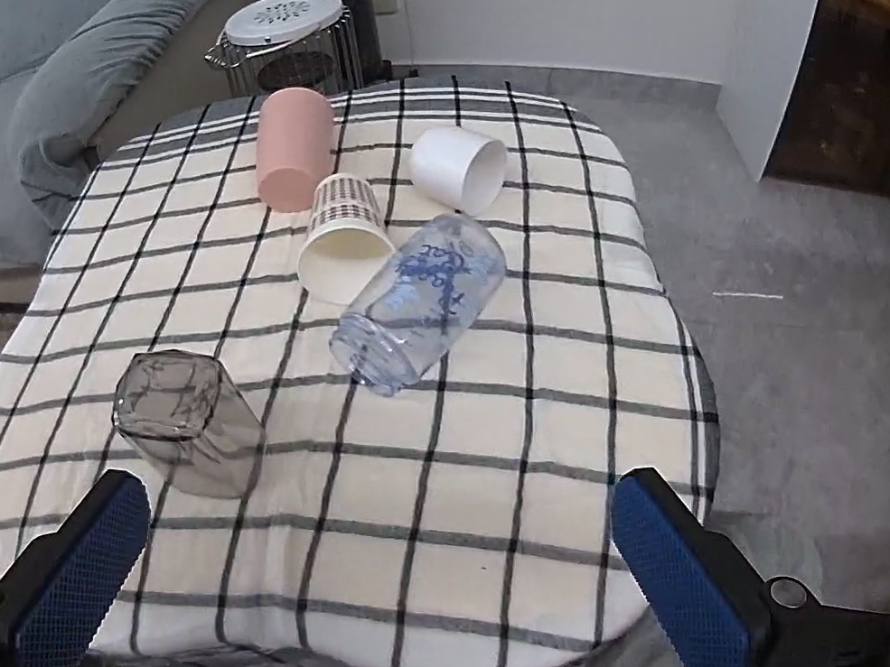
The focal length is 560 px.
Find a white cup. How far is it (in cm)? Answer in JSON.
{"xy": [459, 165], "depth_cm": 41.9}
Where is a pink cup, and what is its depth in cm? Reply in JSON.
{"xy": [293, 136], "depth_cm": 46.6}
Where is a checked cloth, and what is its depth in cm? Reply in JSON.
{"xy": [428, 532], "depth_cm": 31.0}
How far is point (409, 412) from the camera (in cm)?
36.2
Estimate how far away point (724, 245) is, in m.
1.021
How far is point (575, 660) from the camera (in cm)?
25.6
